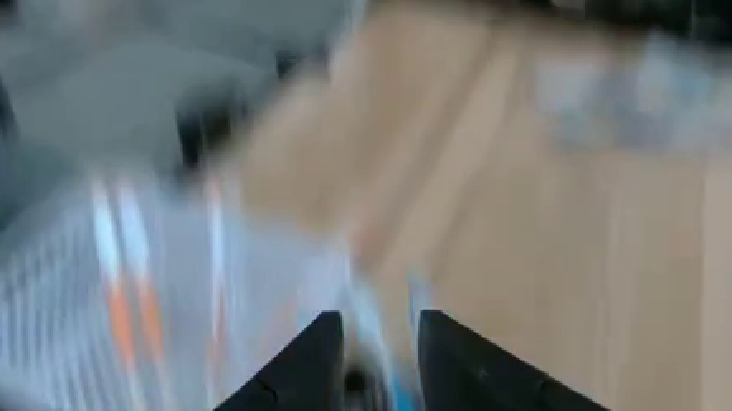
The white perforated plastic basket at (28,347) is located 32 cm from the end effector's fingertips.
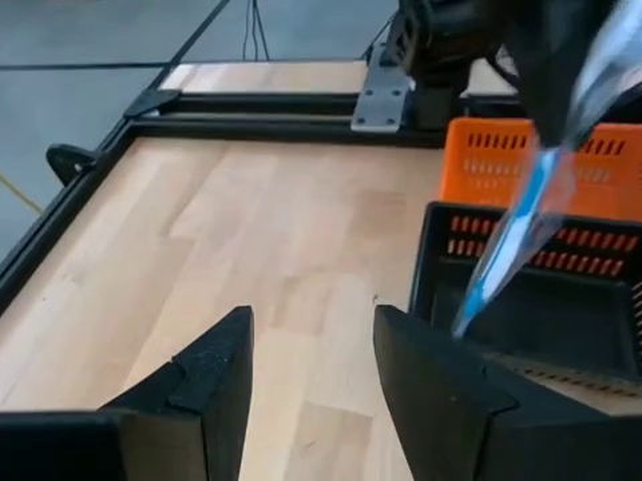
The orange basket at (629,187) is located 36 cm from the end effector's fingertips.
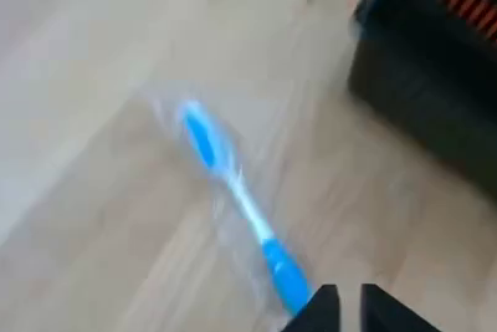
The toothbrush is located 10 cm from the end effector's fingertips.
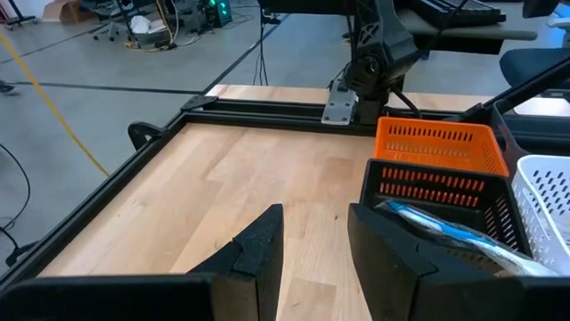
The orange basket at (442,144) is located 39 cm from the end effector's fingertips.
